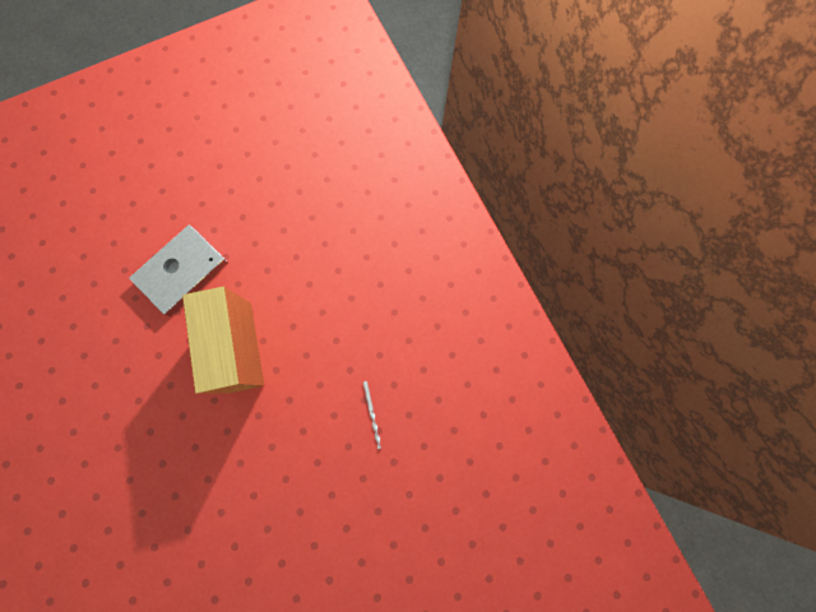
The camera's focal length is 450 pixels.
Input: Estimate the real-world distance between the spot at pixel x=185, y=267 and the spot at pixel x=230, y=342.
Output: 5.2 inches
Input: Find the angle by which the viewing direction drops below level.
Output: 79 degrees
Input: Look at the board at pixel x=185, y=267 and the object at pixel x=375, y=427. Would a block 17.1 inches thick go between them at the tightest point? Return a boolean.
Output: false
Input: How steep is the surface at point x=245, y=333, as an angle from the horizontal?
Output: 90 degrees
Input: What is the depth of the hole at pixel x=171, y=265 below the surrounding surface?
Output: 0.4 inches
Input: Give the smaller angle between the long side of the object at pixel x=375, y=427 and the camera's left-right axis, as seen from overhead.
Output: 76 degrees
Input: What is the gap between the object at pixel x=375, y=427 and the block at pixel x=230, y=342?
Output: 4.1 inches
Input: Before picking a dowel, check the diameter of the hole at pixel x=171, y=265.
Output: 0.7 inches
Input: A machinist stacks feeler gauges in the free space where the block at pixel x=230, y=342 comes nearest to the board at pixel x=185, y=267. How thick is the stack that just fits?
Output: 1.2 inches
